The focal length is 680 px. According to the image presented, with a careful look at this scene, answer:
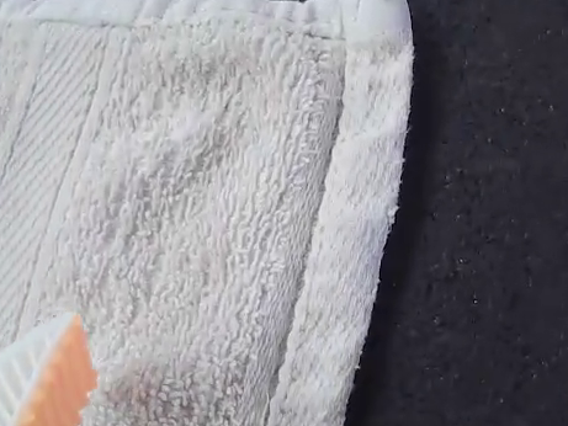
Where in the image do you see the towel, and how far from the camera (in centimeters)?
[171, 163], 13.4 centimeters

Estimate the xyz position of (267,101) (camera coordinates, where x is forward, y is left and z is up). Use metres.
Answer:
(0.135, 0.003, 0.022)

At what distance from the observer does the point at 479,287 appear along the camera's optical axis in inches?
4.62

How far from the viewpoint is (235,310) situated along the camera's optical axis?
0.405 ft

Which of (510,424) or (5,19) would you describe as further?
(5,19)

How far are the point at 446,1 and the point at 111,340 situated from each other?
98 millimetres

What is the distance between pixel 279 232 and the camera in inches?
4.96

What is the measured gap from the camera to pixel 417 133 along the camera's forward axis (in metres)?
0.13

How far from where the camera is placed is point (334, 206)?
0.410 feet

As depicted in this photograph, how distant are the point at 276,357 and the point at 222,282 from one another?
1.7 cm

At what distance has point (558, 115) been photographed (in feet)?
0.41

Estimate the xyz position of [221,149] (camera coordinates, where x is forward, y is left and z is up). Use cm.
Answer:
(13.4, 1.3, 1.3)

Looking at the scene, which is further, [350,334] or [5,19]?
[5,19]

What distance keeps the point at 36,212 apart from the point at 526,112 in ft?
0.34

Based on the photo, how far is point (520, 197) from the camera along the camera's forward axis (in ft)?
0.40

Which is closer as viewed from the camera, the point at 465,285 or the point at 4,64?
the point at 465,285

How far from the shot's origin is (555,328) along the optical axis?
0.11 metres

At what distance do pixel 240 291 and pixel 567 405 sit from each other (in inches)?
2.51
